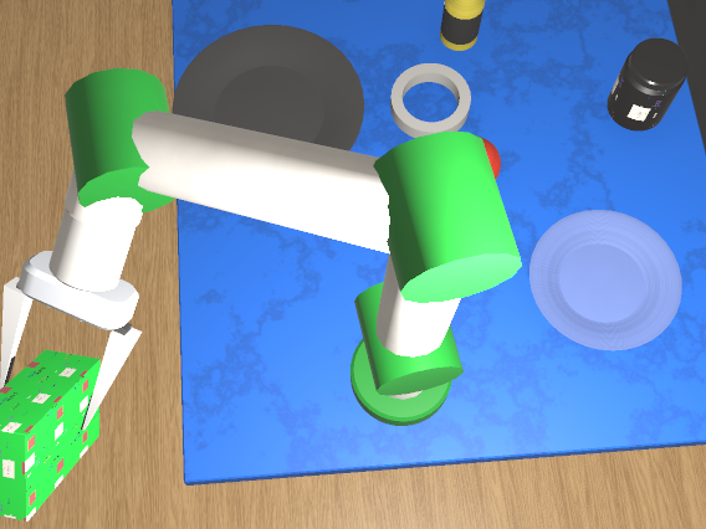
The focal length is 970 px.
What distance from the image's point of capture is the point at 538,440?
1.159 m

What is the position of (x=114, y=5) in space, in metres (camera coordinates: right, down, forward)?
(-0.526, -0.574, 2.119)

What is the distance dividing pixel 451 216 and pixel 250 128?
661mm

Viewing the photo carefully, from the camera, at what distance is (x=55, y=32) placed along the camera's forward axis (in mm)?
2094

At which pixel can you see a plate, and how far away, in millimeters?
(275, 86), 1325 millimeters

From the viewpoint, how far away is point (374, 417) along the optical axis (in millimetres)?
1160

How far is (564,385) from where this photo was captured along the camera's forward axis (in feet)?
3.879

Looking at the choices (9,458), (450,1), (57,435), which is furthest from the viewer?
(450,1)

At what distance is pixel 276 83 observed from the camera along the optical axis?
4.352 feet

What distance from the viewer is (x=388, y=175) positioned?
72.3 centimetres

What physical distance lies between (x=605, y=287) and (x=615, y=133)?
22.1 cm

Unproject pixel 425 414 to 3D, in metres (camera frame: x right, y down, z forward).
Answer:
(0.084, 0.174, 1.136)

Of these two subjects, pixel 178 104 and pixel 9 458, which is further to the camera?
pixel 178 104

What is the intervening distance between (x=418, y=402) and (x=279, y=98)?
1.516 feet

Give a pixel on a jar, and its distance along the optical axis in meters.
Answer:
(648,83), 1.201 meters

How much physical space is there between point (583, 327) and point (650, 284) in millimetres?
104

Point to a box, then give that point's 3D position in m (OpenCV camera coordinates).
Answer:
(30, 435), at (-0.299, 0.159, 0.891)

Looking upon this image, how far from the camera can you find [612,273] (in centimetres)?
122.9

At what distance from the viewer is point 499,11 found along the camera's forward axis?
1372 millimetres

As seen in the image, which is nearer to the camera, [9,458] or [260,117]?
[9,458]
